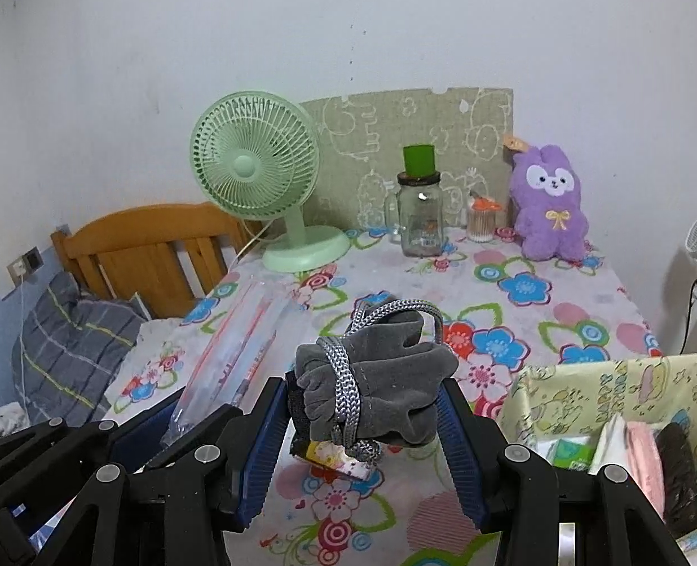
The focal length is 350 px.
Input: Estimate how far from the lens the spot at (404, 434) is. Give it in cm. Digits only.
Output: 10.2
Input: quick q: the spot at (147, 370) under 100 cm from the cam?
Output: yes
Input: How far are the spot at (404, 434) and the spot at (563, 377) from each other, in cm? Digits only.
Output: 17.4
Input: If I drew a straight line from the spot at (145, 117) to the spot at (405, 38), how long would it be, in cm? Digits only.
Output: 65.1
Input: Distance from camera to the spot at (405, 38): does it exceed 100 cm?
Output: no
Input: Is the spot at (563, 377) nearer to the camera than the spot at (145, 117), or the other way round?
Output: spot at (563, 377)
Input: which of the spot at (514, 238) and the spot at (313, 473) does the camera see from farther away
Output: spot at (514, 238)
